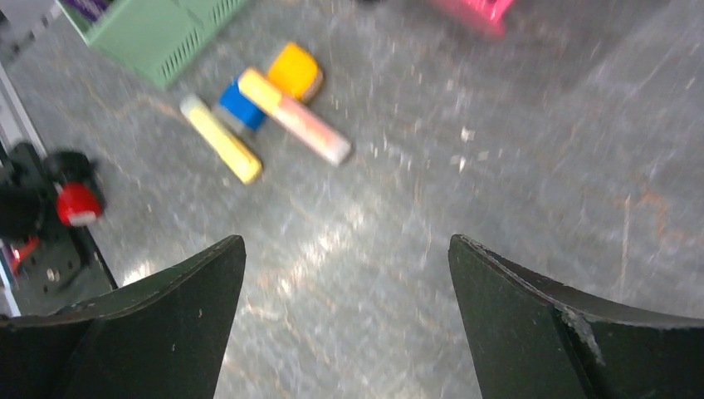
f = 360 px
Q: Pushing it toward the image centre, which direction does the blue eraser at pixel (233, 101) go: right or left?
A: Right.
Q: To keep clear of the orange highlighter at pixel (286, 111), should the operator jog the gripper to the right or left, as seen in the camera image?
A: Right.
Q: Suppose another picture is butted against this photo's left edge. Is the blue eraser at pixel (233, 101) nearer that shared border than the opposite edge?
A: Yes.
